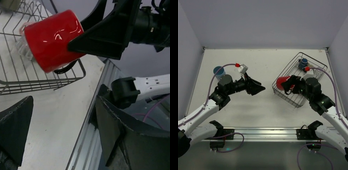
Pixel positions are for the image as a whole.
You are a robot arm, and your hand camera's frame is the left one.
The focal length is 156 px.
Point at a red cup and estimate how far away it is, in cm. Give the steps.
Location: (53, 40)
Endpoints: (31, 52), (82, 30)
Size in pixels = √((82 − 31)² + (52 − 30)²) = 56 px
True size ≈ 8.5 cm
Depth = focal length × true size ÷ size in pixels = 156 × 8.5 ÷ 56 = 23.7 cm
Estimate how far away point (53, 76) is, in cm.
51.5
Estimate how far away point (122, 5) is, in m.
0.206
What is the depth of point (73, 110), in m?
0.498
